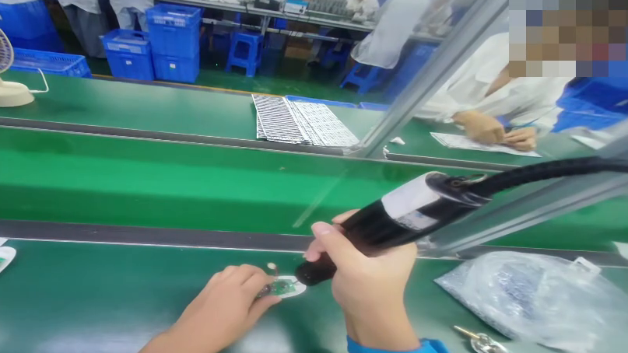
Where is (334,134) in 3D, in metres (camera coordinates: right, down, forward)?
(0.047, -0.151, 0.767)

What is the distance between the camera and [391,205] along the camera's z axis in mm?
176

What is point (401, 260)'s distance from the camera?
8.36 inches

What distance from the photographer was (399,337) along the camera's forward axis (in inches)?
7.42

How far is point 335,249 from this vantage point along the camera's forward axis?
0.192 m

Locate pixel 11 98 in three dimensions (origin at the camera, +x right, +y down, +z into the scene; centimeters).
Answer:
(-71.1, -26.7, 45.2)

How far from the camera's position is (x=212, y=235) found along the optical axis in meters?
0.326

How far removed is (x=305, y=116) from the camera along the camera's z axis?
0.818 m

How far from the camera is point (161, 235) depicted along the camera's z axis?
0.300 metres

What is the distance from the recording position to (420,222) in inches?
6.57

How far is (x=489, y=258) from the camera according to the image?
1.375ft

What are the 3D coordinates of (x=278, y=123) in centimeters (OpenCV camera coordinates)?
(-10.2, -18.8, 70.9)
